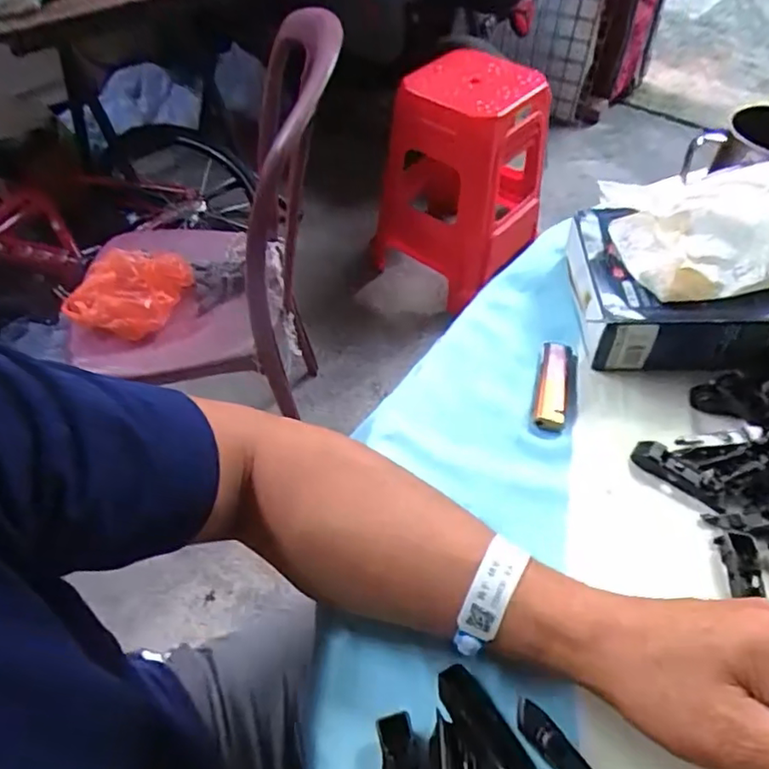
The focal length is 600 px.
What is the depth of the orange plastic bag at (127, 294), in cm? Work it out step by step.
Edge pixels: (168, 252), (106, 333)
True span ≈ 17.8 cm
Span in the image = √((168 - 106)² + (333 - 252)²) = 102 px
Distance from the camera = focal length × true span / span in the image = 600 × 17.8 / 102 = 104.7 cm
